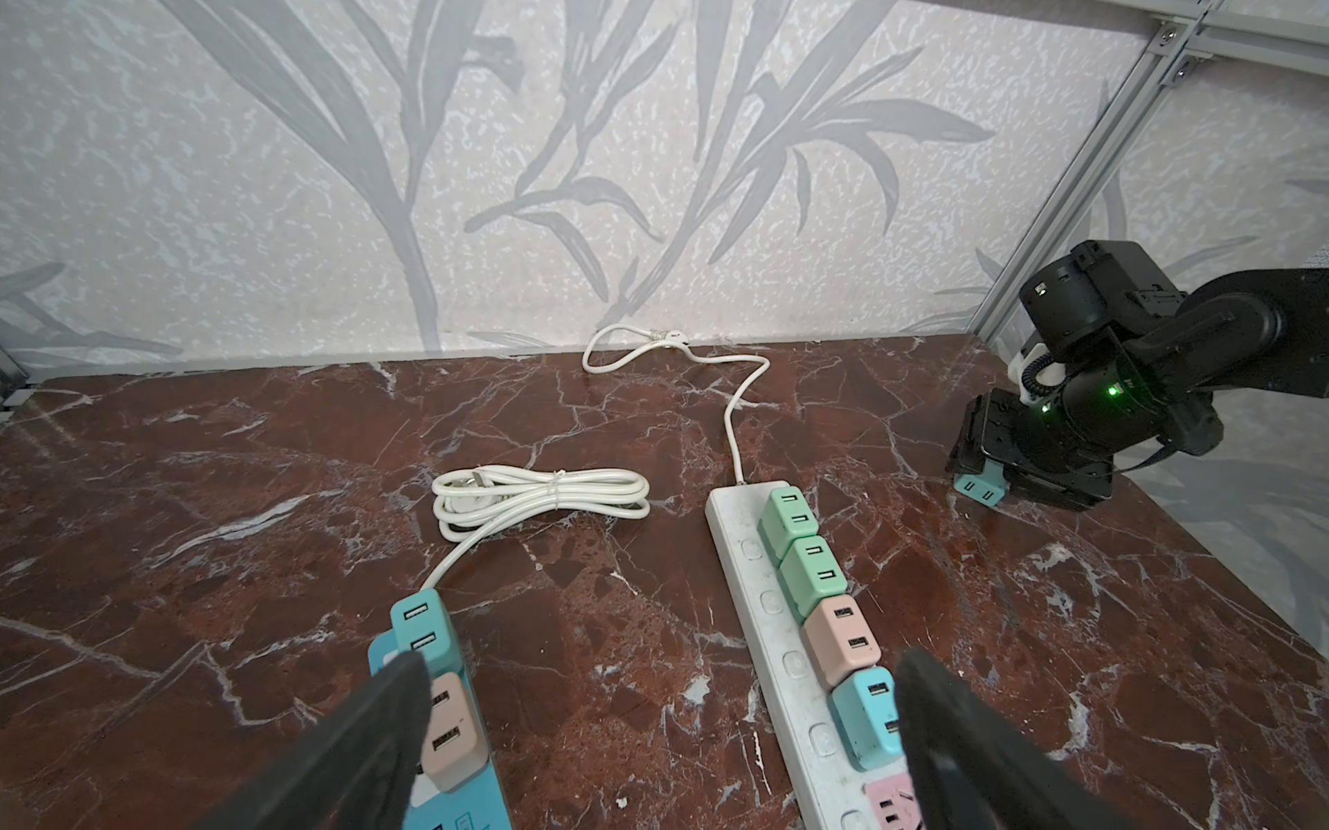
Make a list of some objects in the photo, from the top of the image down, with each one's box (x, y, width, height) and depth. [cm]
- coiled white cable: [422, 324, 348, 265]; 37.9 cm
- white power strip: [706, 481, 201, 349]; 27.5 cm
- pink plug adapter: [802, 595, 80, 95]; 29.2 cm
- pink plug adapter: [420, 672, 69, 120]; 23.1 cm

